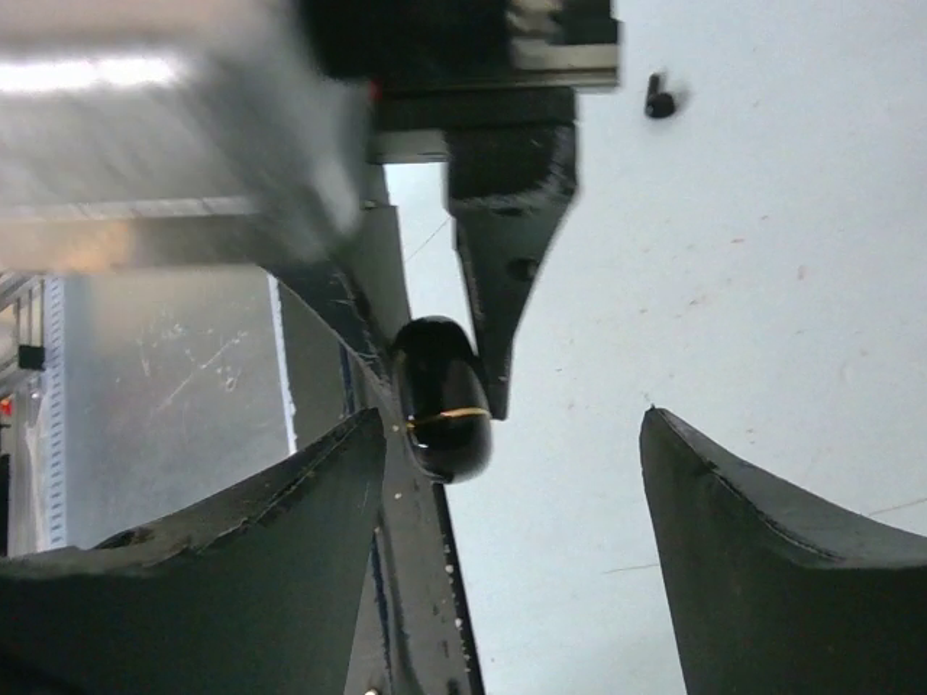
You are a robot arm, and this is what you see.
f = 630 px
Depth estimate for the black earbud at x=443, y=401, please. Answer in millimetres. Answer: Its depth is about 152 mm.
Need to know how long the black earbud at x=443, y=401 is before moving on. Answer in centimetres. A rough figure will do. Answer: close to 4 cm
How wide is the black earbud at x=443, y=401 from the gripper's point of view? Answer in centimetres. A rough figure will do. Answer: About 2 cm, judging by the image.
